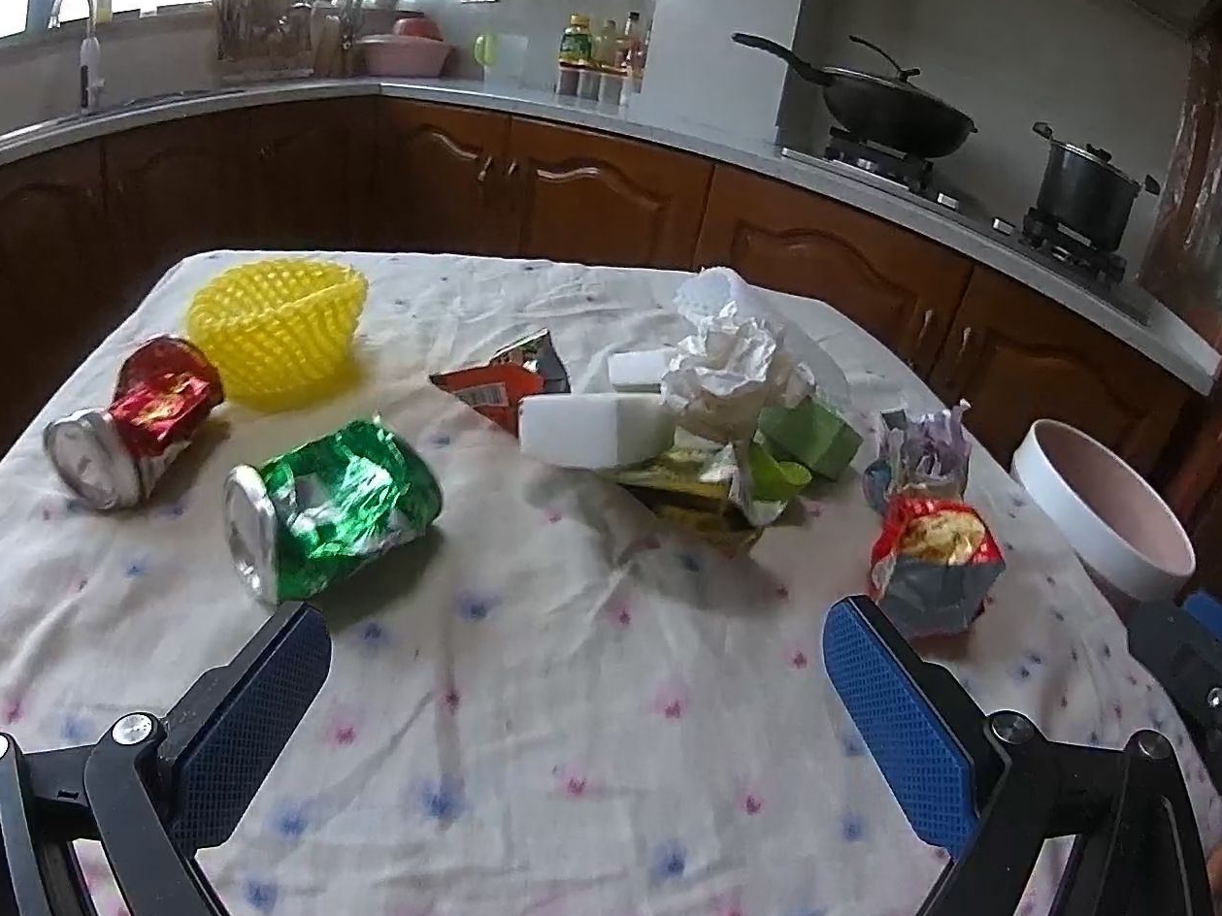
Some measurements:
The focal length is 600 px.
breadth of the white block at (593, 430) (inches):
1.3
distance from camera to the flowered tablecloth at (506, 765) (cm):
17.5
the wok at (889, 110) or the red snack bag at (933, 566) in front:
red snack bag
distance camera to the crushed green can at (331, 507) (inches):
8.7
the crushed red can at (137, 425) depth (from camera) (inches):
8.5
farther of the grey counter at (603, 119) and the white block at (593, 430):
grey counter
